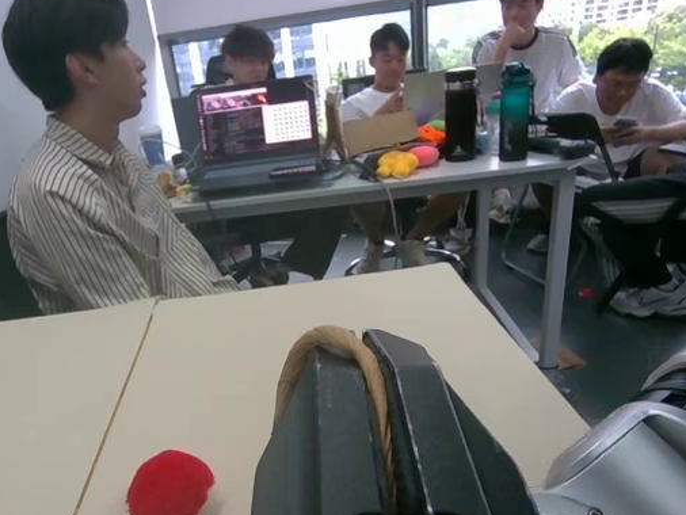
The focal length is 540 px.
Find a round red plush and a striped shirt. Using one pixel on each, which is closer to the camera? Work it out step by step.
Round red plush: at (170, 487), depth: about 37.6 cm
Striped shirt: at (98, 237), depth: about 87.8 cm
Compare the depths: 37.6 < 87.8
Closer: round red plush
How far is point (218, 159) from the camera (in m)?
1.339
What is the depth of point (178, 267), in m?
1.002
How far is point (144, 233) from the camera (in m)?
0.955
